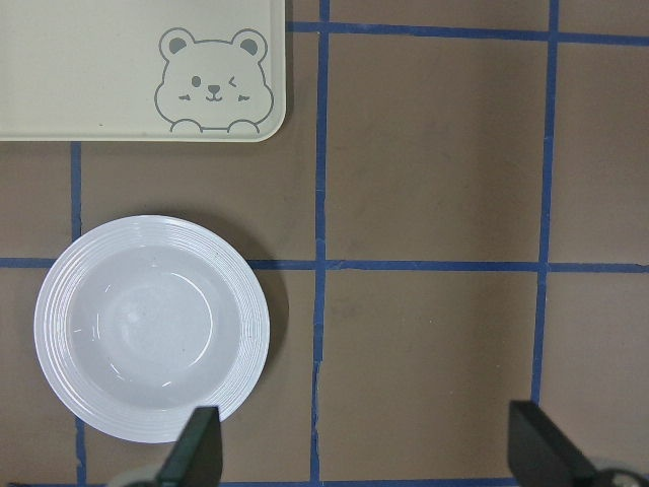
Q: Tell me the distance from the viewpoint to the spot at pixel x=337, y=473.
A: about 20.1 inches
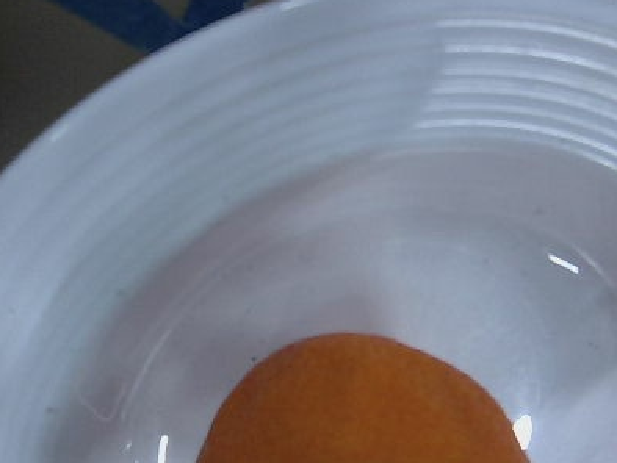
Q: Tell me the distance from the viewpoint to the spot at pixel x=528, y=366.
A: about 7.3 inches
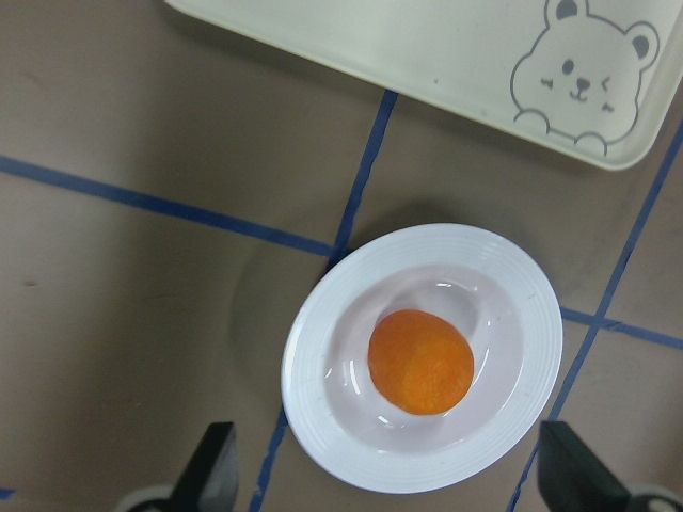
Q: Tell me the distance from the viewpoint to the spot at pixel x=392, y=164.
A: about 14.0 inches
